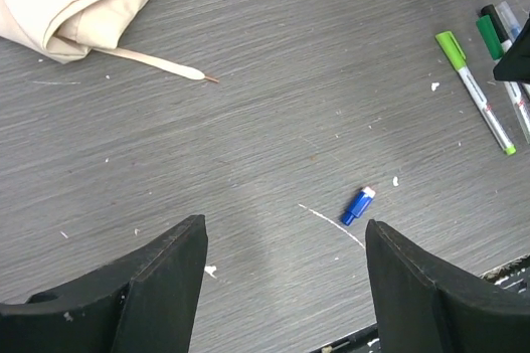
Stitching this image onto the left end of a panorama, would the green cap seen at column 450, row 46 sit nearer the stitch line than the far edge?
Yes
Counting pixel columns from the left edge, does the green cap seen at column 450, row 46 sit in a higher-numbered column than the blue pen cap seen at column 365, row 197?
Yes
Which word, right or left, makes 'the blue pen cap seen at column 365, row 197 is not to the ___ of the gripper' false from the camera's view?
Right
